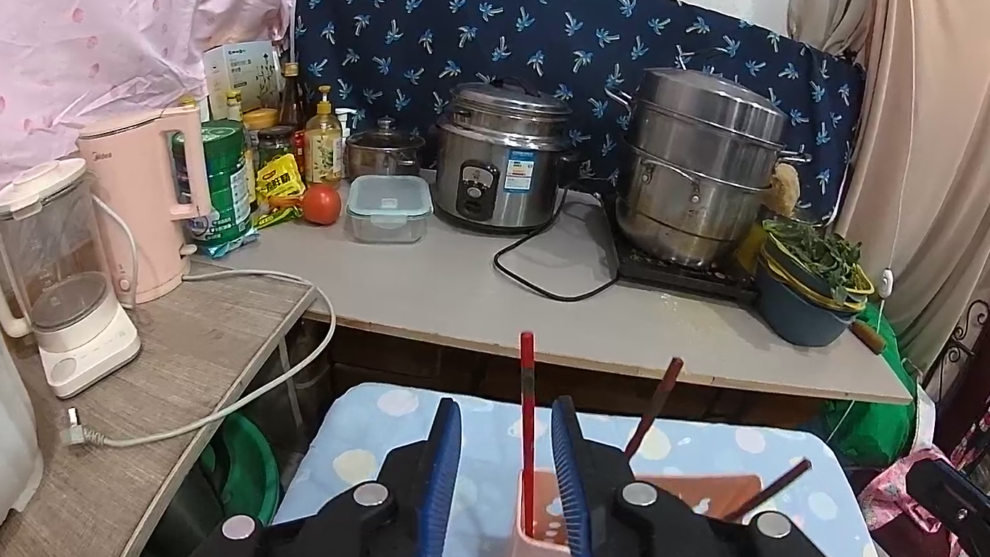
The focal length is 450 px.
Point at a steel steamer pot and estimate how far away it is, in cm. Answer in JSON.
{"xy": [700, 178], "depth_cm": 63.9}
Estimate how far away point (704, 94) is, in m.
0.592
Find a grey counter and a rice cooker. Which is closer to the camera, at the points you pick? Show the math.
Grey counter: at (475, 301), depth ≈ 64.4 cm
Rice cooker: at (501, 171), depth ≈ 75.4 cm
Comparison: 64.4 < 75.4
Closer to the camera: grey counter
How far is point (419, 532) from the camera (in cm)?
7.0
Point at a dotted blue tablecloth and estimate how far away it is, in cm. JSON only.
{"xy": [744, 454], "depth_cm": 48.5}
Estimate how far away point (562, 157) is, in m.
0.804
